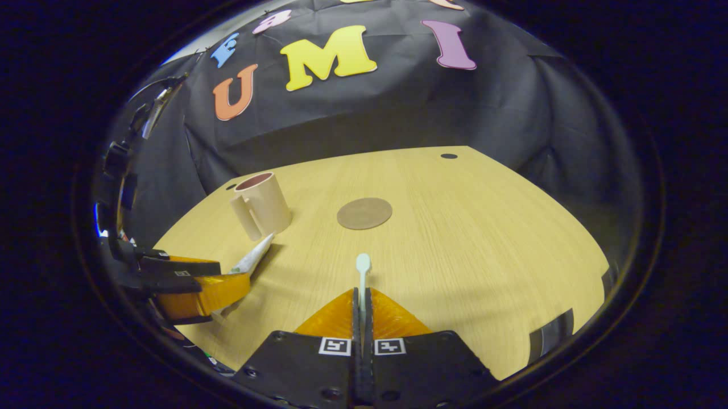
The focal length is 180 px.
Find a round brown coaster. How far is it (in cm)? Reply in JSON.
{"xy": [365, 212], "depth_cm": 29.3}
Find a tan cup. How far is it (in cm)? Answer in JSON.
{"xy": [259, 205], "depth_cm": 24.5}
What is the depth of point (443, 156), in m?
0.496
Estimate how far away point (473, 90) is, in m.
0.402
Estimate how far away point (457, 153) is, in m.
0.508
